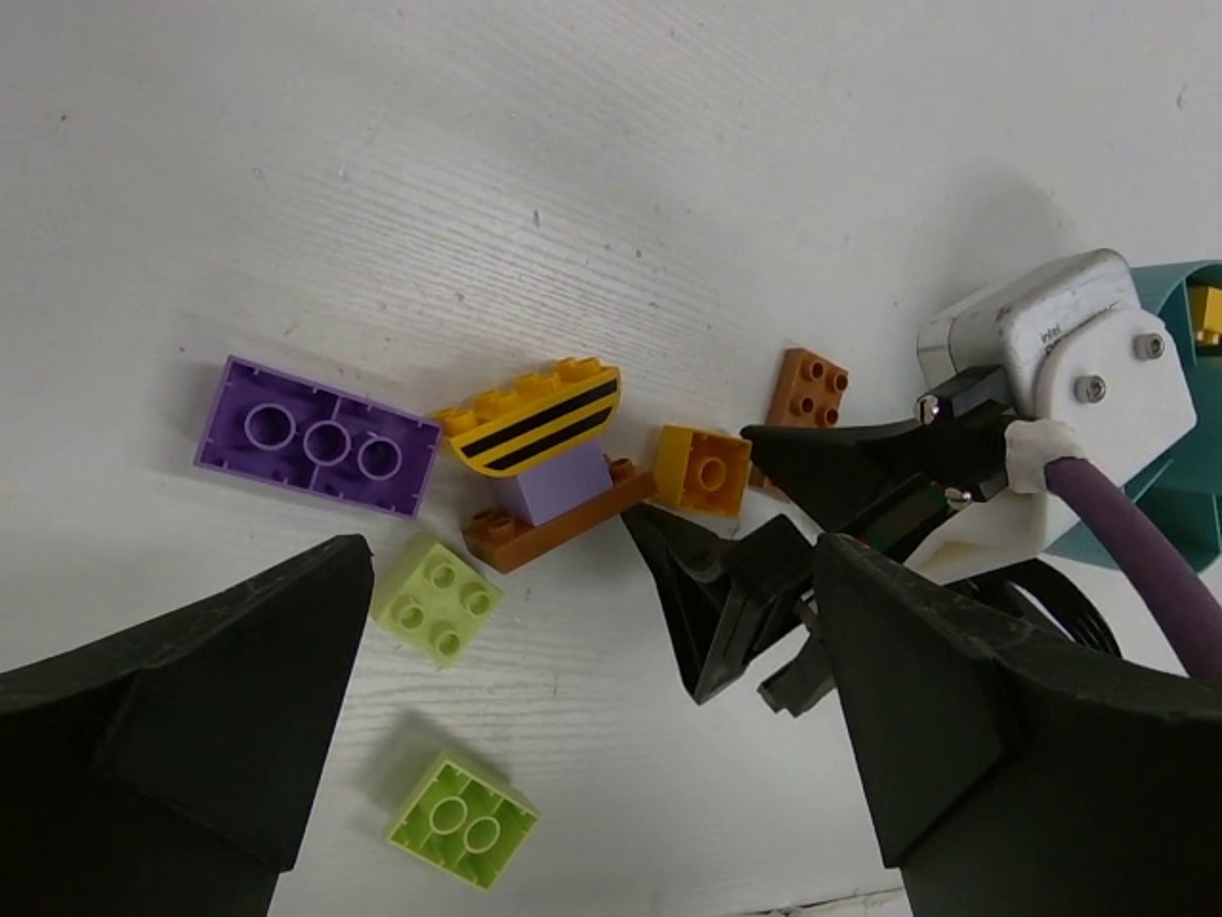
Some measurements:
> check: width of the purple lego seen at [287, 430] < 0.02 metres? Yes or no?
No
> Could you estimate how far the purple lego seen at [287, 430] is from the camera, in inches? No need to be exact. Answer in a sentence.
The purple lego seen at [287, 430] sits 8 inches from the camera.
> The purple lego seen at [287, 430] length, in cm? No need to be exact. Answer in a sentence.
The real-world length of the purple lego seen at [287, 430] comes to approximately 6 centimetres.
